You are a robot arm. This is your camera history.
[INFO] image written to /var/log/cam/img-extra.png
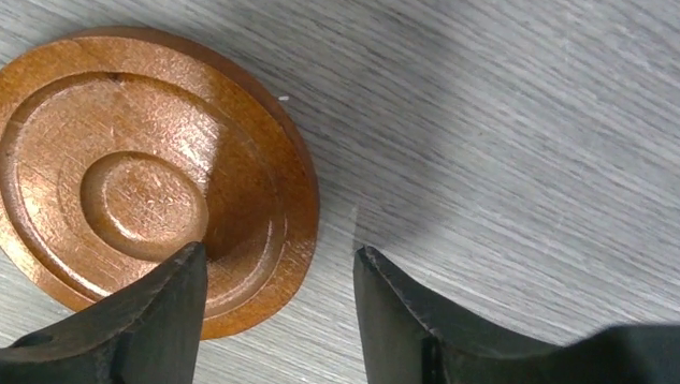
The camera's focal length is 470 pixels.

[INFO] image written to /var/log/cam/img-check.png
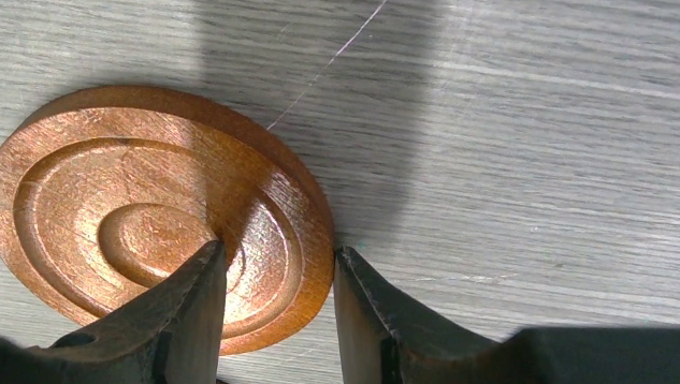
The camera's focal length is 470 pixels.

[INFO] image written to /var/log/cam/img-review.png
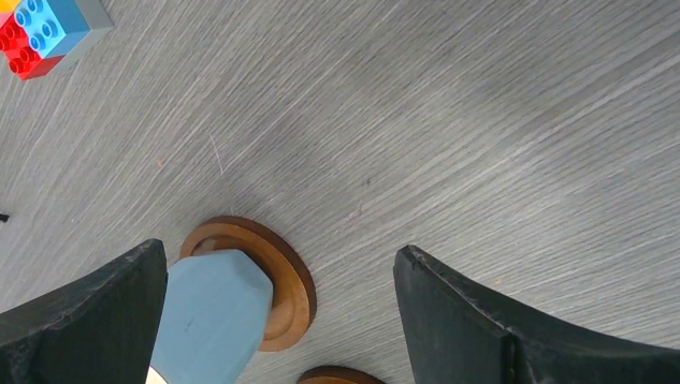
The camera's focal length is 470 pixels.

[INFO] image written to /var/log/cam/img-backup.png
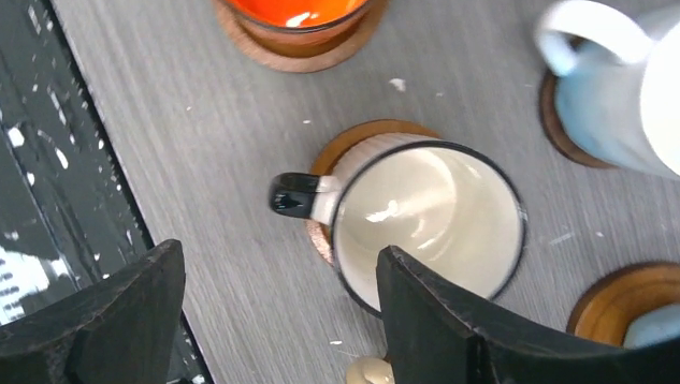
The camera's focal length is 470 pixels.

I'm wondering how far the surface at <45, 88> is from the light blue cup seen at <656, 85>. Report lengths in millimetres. 341 mm
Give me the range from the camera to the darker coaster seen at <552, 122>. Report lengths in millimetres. 308 mm
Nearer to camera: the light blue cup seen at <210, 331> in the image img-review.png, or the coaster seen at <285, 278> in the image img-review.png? The light blue cup
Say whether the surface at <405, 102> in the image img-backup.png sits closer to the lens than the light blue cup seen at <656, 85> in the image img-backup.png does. No
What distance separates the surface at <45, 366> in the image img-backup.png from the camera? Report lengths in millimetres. 61 mm
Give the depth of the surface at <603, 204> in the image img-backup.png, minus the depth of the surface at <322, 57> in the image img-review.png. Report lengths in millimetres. 84 mm
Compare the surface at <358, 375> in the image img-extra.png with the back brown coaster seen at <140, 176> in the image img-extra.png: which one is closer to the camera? The back brown coaster seen at <140, 176> in the image img-extra.png
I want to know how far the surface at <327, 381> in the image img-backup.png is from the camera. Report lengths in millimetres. 342 mm
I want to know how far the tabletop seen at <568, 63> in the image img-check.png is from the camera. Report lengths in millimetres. 114 mm
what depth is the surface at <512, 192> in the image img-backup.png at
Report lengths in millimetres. 212 mm
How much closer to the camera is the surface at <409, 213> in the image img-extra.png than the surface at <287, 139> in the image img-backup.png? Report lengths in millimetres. 158 mm
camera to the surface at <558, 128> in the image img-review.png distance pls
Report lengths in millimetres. 219 mm
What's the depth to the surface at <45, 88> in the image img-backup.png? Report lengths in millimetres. 287 mm
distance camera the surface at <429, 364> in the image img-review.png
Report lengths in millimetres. 117 mm
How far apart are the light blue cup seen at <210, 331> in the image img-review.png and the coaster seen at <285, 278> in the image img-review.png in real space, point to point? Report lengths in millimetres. 73 mm
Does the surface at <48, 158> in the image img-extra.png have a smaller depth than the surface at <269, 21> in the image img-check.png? No
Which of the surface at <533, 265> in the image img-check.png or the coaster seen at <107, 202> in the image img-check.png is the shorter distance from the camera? The coaster seen at <107, 202> in the image img-check.png
